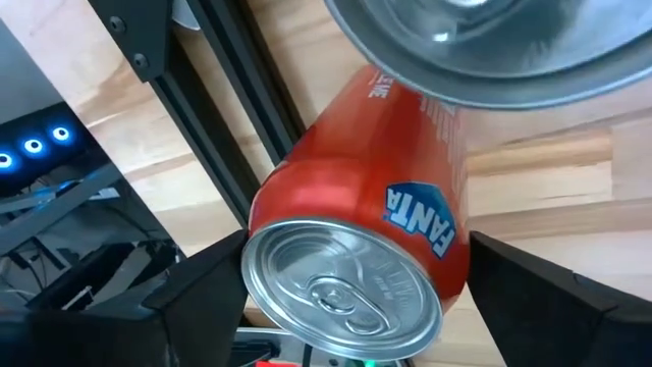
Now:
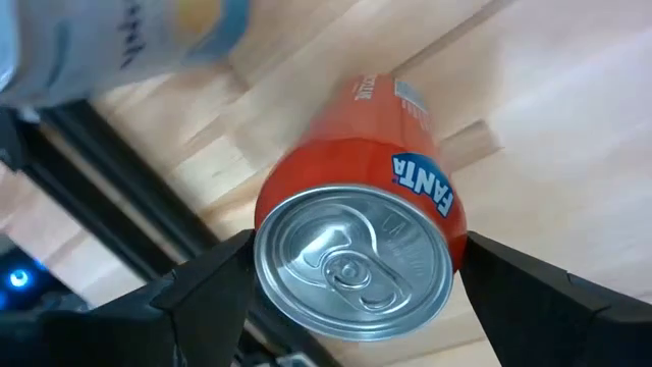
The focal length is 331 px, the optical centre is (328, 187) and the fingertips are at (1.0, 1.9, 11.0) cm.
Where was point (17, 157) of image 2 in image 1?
[155, 66]
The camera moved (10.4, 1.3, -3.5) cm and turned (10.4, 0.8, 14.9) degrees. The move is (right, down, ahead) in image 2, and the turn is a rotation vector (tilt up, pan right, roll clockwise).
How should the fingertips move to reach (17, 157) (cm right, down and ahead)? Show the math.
In image 1: (155, 66)
Lens distortion: small
With the camera's turn undone = (155, 66) rotated by (-10.4, -0.8, -14.9) degrees = (138, 176)
Parallax in x = 138 - 17 = 121 px
Pixels from centre = 138 - 328 = -190 px
Depth = (focal length * move right - pixels from centre * move ahead) / parallax = (331 * 10.4 - (-190) * (-3.5)) / 121 = (3442.4 - 665) / 121 = 2777.4 / 121 = 23.0 cm
Right of the camera: about -21.9 cm
Down from the camera: about -2.1 cm
From the fingertips = (right, down, depth) - fingertips = (-21.9, -2.1, 23.0) - (1.0, 1.9, 11.0) = (-22.9, -4.0, 12.0) cm
Between the fingers? no
